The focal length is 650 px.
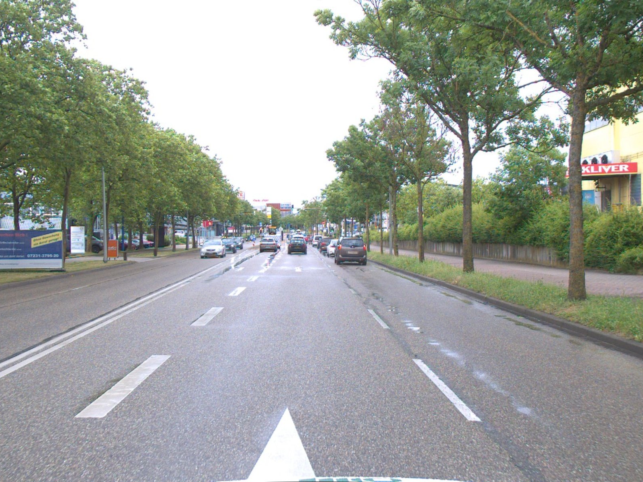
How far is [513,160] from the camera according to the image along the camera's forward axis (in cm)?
3299

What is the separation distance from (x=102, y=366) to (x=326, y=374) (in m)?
2.71

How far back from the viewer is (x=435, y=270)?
25679 millimetres

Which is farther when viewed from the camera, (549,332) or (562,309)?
(562,309)

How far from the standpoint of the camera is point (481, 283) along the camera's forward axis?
18.5 meters

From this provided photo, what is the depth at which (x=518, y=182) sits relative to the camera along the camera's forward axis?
106 feet

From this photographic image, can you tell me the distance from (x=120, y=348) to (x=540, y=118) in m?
17.1

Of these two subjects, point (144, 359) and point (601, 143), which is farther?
point (601, 143)

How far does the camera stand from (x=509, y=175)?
3278 cm

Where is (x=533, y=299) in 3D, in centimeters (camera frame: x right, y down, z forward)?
(466, 124, 1434)

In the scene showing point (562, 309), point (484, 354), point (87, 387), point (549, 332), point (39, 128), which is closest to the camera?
point (87, 387)

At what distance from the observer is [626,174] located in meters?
43.3

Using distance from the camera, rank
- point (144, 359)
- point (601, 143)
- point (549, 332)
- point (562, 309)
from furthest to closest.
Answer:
point (601, 143), point (562, 309), point (549, 332), point (144, 359)

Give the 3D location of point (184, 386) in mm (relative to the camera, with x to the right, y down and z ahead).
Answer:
(-1449, 1466, 6844)

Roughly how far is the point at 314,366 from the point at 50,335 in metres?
4.89

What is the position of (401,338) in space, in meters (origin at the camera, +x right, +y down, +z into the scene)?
(1.26, 1.47, 10.27)

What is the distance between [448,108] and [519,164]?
1189cm

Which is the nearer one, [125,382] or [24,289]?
[125,382]

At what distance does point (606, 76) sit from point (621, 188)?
3313cm

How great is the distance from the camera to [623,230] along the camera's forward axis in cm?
2357

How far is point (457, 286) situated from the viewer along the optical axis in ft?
66.7

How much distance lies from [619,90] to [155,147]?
1364 inches

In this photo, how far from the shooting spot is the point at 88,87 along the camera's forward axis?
27422 mm
